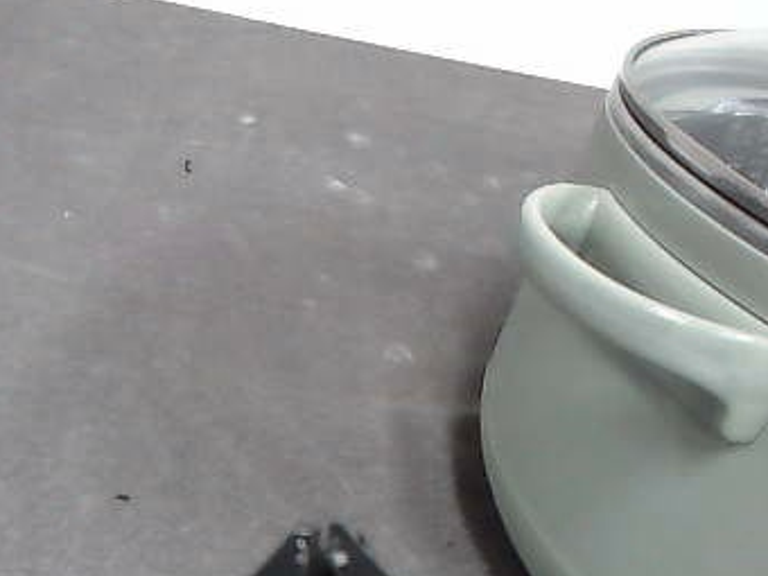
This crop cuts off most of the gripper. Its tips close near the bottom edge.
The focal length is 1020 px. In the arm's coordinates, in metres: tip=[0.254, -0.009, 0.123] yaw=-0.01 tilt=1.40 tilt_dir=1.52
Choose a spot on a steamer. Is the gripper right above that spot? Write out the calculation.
Steamer: pixel (755, 554)
Where the gripper would land: below the picture
Error right in the picture ~ 0.114 m
Error up in the picture ~ 0.082 m
Picture right, in the arm's axes = (cos(yaw), sin(yaw)) = (cos(-0.01), sin(-0.01)) = (1.000, -0.010)
Picture up, in the arm's axes = (-sin(yaw), cos(yaw)) = (0.010, 1.000)
Move = error right * picture right + error up * picture up = 0.114 * (1.000, -0.010) + 0.082 * (0.010, 1.000) = (0.115, 0.081) m
Target = tip + move = (0.254, -0.009) + (0.115, 0.081) = (0.369, 0.072) m
Length of the move = sqrt(0.115**2 + 0.081**2) = 0.141 m
Lined up (within 0.02 m)? 0.141 >= 0.02, so no
